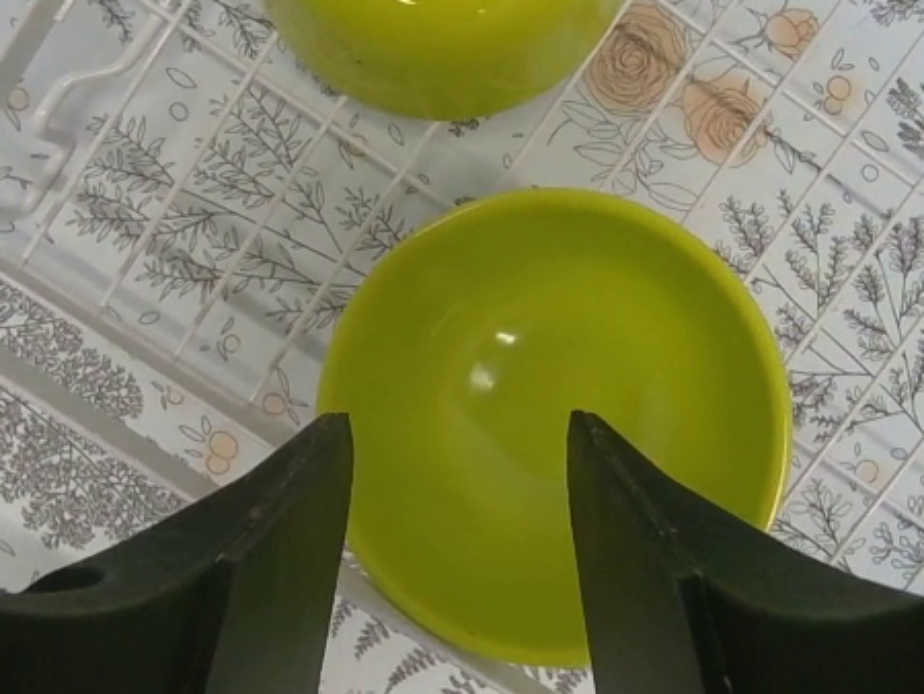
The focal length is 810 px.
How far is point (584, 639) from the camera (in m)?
0.19
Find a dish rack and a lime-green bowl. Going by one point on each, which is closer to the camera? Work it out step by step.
Dish rack: pixel (900, 173), depth ≈ 28.9 cm
Lime-green bowl: pixel (549, 302), depth ≈ 21.6 cm
Comparison: 21.6 < 28.9
Closer to the camera: lime-green bowl
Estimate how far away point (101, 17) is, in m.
0.27
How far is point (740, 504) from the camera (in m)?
0.19
